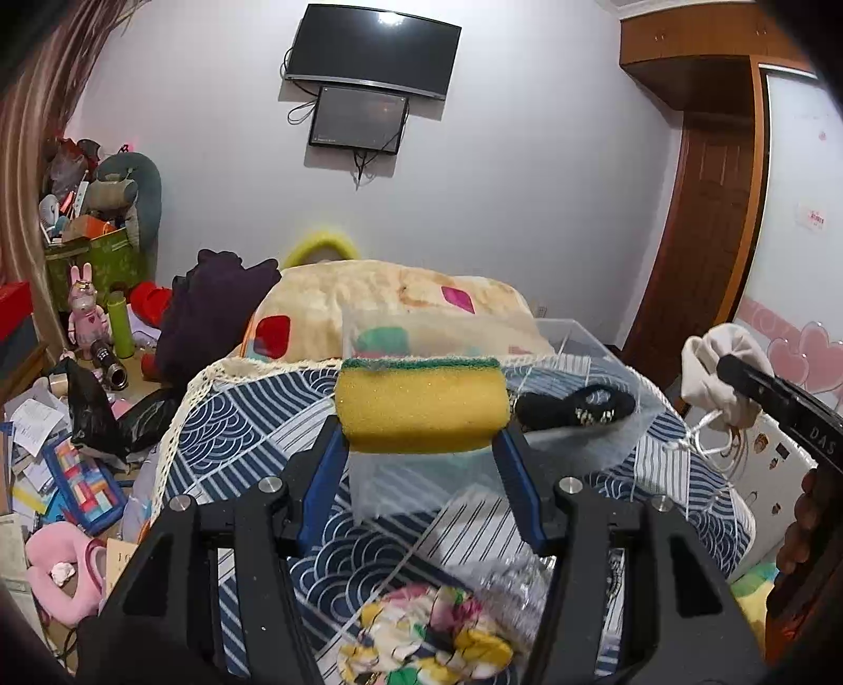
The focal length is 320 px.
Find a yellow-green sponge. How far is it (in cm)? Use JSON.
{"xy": [452, 403], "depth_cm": 11.1}
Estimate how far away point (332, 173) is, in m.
1.281
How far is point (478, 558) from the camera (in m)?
0.175
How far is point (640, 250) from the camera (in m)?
1.903
